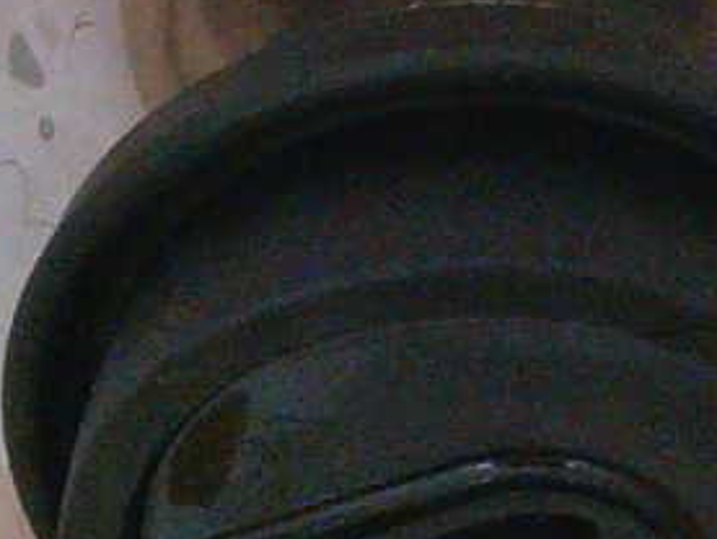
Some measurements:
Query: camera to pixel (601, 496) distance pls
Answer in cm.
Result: 7.1
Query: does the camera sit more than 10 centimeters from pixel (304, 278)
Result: no
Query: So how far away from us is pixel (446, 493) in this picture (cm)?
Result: 7.1
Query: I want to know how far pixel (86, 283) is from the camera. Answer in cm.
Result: 8.2
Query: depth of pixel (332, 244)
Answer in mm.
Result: 69
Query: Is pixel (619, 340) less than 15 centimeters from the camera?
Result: yes
